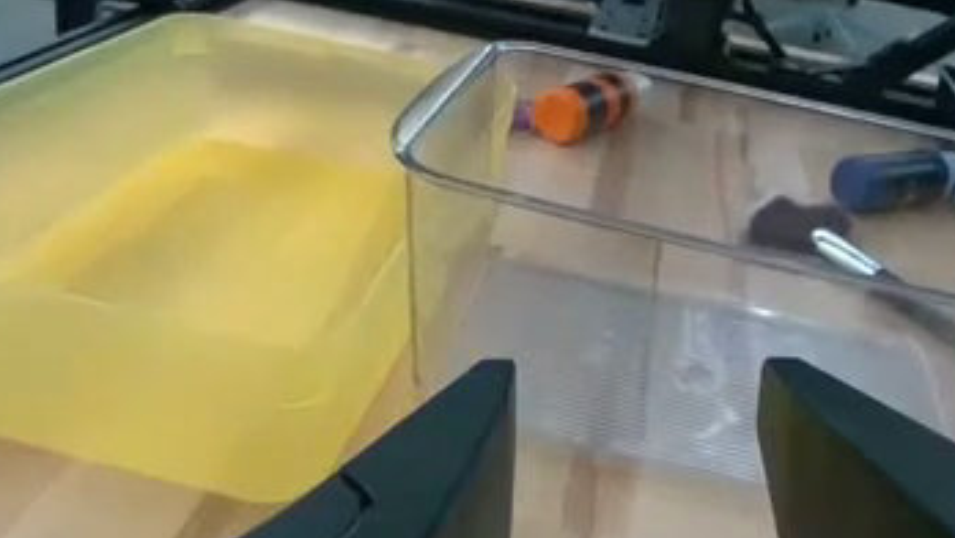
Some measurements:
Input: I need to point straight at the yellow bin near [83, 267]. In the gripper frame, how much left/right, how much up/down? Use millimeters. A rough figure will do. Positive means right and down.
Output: -212, 83
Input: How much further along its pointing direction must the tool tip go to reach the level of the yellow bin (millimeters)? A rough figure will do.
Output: 245
